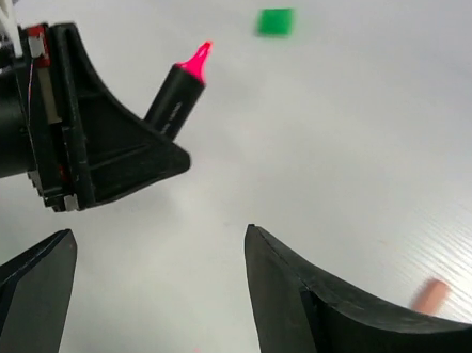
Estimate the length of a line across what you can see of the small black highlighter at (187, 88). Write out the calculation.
Actual size ~ 2.4 cm
Edge pixels: (167, 77), (199, 95)
Apparent size = sqrt((199 - 167)**2 + (95 - 77)**2) = 37 px
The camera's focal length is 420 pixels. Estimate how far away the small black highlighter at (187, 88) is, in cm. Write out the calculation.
Depth = focal length * actual size / apparent size = 420 * 2.4 / 37 = 27.2 cm
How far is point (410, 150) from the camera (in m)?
0.324
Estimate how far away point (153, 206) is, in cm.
38.6
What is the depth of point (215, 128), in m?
0.390
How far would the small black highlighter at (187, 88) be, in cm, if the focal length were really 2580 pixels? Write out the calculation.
Depth = focal length * actual size / apparent size = 2580 * 2.4 / 37 = 167.4 cm
